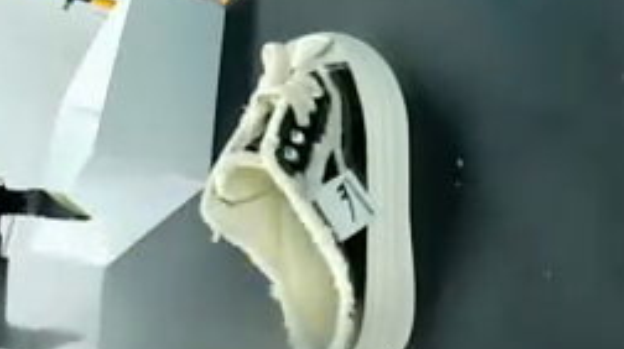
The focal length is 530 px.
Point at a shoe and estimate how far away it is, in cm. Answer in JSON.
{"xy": [310, 186], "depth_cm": 30.4}
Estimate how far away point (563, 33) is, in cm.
25.4
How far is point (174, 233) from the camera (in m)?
0.647
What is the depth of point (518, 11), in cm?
28.2
